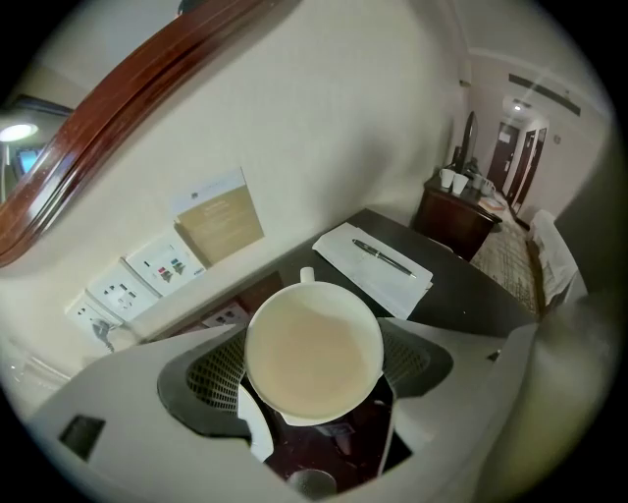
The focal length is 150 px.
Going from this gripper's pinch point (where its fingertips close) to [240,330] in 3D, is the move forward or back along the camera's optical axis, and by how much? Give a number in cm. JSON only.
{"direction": "back", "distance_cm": 4.0}

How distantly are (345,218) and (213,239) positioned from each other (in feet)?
1.002

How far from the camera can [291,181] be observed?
23.0 cm

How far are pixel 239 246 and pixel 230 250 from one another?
0.017 meters

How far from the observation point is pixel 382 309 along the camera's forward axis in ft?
0.632

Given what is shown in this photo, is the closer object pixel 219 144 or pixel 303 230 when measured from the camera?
pixel 219 144

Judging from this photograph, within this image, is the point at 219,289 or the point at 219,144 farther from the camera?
the point at 219,289

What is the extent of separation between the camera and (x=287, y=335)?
0.084 metres

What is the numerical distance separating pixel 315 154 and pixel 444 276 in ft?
1.044

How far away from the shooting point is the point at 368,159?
0.317m

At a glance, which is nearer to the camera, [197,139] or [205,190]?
[197,139]

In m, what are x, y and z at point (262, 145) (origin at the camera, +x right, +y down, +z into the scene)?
(-0.065, -0.140, 0.173)

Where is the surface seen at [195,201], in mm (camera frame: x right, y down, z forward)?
(-144, -59, 156)

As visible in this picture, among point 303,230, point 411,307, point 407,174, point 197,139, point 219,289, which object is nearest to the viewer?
point 197,139

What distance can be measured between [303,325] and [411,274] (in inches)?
8.85

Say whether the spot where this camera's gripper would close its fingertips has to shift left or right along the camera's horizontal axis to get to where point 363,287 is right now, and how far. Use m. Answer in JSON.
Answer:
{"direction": "right", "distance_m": 0.076}

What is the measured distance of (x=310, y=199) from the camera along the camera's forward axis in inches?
10.79

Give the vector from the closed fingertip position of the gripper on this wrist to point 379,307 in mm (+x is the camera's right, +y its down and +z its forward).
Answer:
(93, 31, 86)

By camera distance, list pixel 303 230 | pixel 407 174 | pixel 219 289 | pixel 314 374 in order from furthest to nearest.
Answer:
pixel 407 174
pixel 303 230
pixel 219 289
pixel 314 374

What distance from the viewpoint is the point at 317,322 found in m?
0.090

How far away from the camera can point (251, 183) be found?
192 millimetres

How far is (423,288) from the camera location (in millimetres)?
205

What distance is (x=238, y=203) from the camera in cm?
19.5

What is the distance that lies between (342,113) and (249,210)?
24.2 centimetres

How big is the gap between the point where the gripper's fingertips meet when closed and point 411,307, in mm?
165

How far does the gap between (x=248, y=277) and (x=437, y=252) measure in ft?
1.248

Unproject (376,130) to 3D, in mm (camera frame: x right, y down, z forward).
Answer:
(158, -283, 280)
